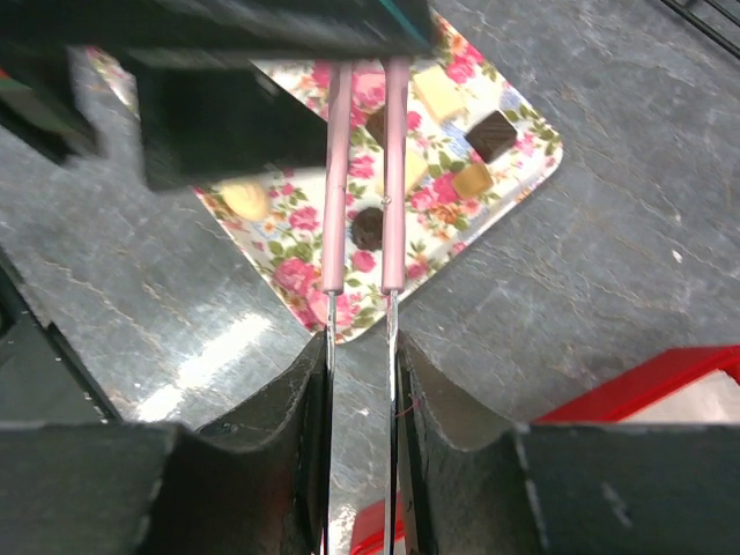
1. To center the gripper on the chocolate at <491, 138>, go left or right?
Right
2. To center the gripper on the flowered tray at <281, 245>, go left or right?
Left
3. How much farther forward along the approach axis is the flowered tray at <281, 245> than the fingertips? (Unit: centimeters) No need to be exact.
14 centimeters
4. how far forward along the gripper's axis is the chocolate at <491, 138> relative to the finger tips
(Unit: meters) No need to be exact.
0.19 meters
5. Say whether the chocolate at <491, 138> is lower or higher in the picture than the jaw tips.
Higher
